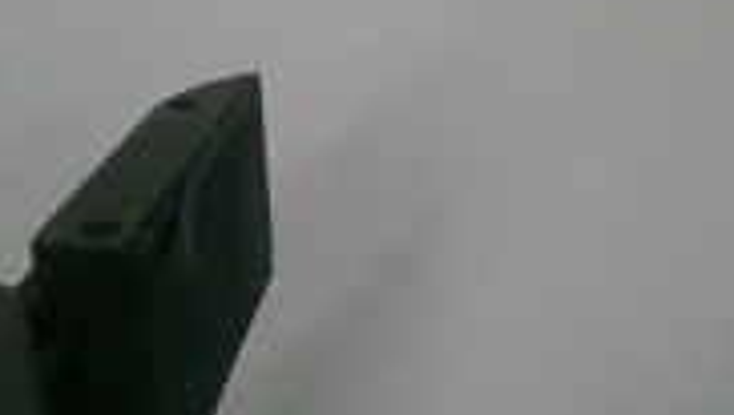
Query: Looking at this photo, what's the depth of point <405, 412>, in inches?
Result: 6.2
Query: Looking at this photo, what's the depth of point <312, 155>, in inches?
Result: 6.8
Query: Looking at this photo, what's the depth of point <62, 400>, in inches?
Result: 2.9
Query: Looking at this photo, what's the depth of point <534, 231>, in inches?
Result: 7.0
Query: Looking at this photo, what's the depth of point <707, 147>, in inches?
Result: 7.7
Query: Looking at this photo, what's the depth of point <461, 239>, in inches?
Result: 6.8
